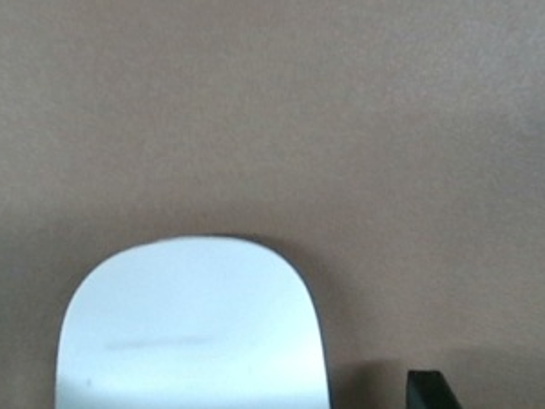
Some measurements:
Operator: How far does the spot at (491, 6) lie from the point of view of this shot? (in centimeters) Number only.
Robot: 14.9
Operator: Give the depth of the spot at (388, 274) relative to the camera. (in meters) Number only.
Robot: 0.155
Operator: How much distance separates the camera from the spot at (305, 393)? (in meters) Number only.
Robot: 0.149
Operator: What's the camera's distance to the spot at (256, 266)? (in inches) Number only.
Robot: 5.9
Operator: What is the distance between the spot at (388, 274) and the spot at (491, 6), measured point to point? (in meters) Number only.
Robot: 0.062
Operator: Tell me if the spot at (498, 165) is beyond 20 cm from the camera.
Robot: No.
